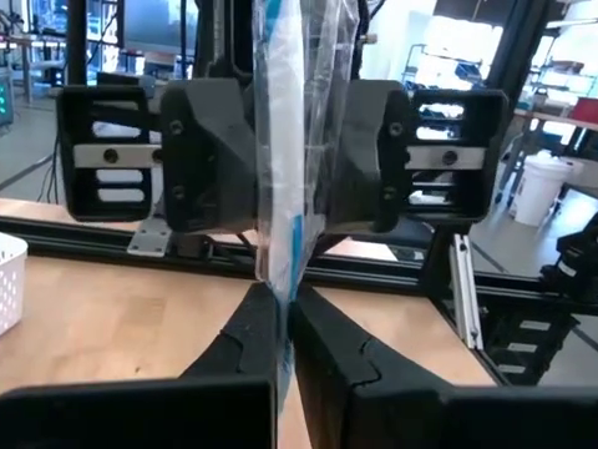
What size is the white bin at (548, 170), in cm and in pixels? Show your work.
True span ≈ 61.1 cm
Edge pixels: (531, 224), (551, 157)
Span in pixels = √((551 - 531)² + (224 - 157)²) = 70 px
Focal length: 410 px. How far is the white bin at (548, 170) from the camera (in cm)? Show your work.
Distance from the camera = focal length · true span / span in pixels = 410 · 61.1 / 70 = 357.9 cm
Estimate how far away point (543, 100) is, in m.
3.76
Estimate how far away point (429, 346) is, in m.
0.49
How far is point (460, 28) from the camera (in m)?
3.95
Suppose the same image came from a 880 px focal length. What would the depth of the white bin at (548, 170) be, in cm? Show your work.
Distance from the camera = focal length · true span / span in pixels = 880 · 61.1 / 70 = 768.1 cm
